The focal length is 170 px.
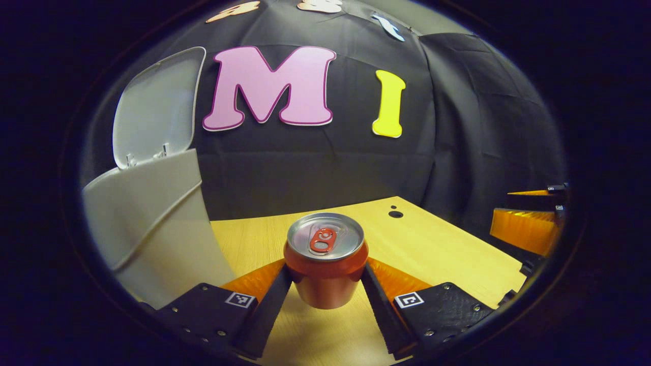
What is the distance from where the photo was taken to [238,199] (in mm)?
455

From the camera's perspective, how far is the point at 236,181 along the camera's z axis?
0.43 meters

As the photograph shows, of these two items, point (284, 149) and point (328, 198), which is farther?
point (328, 198)

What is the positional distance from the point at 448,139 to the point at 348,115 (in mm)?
546

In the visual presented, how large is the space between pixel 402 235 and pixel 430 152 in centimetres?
49.4

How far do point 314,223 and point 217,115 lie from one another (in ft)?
1.39

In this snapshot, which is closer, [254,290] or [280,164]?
[254,290]

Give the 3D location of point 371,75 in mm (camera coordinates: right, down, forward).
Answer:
(153, -425, 409)

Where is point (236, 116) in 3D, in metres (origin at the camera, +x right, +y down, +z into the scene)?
(-0.236, -0.211, 0.343)

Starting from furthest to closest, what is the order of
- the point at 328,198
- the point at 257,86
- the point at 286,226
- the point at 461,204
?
the point at 461,204 > the point at 328,198 > the point at 286,226 > the point at 257,86

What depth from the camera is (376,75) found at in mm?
414

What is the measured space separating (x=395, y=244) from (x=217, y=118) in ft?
2.03

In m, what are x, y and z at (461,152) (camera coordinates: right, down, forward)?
(0.661, -0.193, 0.575)

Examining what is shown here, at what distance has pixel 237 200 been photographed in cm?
45.5

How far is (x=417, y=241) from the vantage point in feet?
1.29

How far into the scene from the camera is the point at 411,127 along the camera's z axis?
0.55 meters

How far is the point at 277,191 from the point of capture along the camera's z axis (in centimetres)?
48.9

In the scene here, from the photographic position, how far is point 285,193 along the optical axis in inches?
19.73

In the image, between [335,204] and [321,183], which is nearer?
[321,183]

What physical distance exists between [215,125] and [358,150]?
0.45 m

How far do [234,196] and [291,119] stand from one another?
30.9cm

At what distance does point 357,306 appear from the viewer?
0.21 meters

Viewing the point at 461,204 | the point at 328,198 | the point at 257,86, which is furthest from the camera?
the point at 461,204
